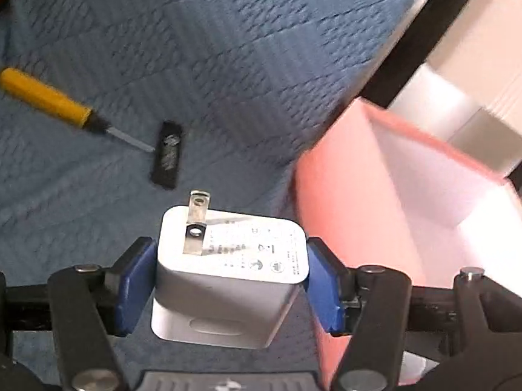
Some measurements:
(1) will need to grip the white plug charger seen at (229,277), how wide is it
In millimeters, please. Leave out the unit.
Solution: 43
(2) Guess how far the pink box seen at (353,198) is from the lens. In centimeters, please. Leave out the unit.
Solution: 40.8
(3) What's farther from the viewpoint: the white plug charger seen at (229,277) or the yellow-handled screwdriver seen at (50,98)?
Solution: yellow-handled screwdriver
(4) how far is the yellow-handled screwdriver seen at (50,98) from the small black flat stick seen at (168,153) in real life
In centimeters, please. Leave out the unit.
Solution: 12.5
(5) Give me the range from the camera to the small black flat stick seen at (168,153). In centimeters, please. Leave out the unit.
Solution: 43.7
